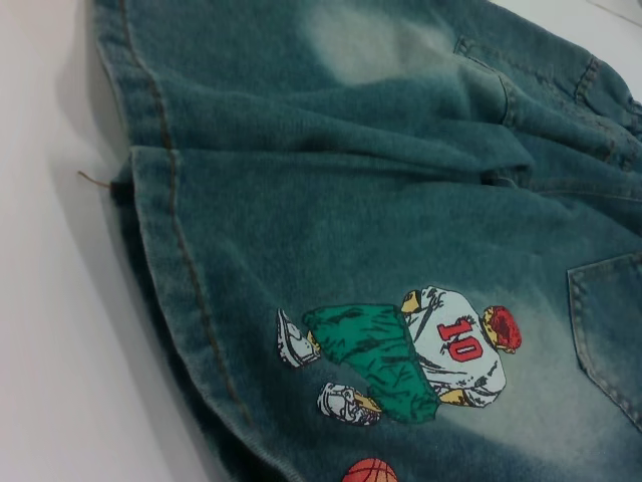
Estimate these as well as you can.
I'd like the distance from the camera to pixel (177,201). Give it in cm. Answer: 22.4
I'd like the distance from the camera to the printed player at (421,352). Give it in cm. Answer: 26.5
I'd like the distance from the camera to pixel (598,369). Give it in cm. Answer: 33.4
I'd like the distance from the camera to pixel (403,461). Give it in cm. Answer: 21.9
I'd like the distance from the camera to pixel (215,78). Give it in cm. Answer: 28.3
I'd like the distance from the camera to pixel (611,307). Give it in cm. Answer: 37.1
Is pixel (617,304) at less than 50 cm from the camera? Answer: Yes
